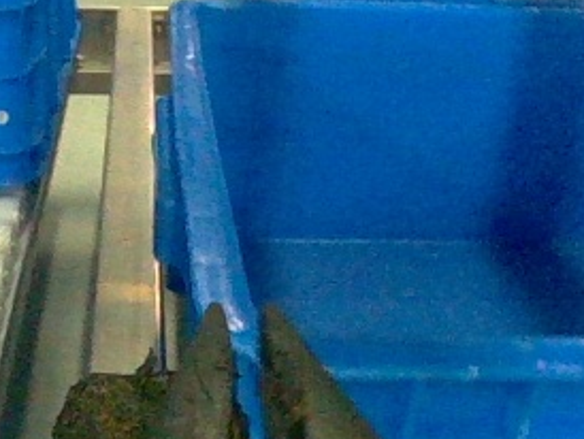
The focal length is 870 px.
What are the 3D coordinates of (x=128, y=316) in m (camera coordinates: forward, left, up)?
(0.502, 0.096, -0.057)

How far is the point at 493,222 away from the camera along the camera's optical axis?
1.925ft

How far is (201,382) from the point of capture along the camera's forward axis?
0.089 meters

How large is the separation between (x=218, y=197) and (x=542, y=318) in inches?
12.41

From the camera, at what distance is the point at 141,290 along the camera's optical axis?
52.0 centimetres

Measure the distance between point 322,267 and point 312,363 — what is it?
461 millimetres

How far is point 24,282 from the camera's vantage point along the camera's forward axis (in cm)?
55.0

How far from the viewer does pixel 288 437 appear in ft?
0.287

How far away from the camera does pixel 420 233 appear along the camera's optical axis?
0.583 meters

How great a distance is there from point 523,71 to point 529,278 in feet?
0.428

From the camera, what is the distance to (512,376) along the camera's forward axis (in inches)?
8.27

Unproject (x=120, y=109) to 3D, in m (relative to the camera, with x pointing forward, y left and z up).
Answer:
(0.701, 0.142, 0.091)

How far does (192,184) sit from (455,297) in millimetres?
296

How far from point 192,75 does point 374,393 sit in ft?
0.656

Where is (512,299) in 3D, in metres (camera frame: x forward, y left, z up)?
(0.550, -0.131, -0.047)

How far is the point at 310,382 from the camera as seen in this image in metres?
0.087

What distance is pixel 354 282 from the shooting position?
54.2cm

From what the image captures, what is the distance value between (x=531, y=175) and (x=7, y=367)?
0.343 m
